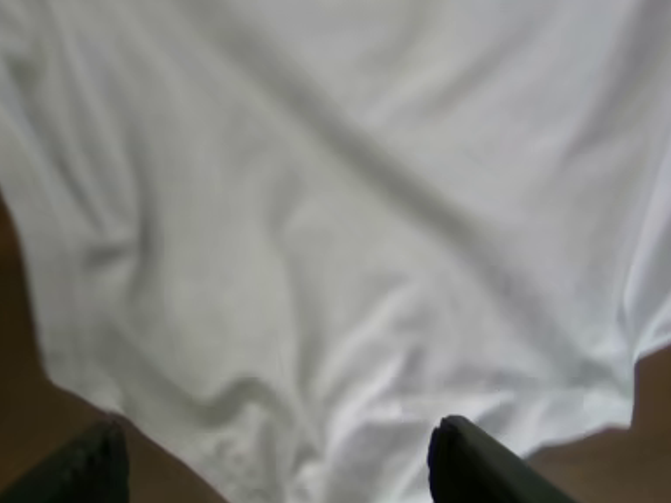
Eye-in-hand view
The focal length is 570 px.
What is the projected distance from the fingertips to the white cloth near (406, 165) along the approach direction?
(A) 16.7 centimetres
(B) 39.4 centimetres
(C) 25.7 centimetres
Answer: A
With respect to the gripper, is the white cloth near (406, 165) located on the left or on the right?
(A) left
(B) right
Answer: B
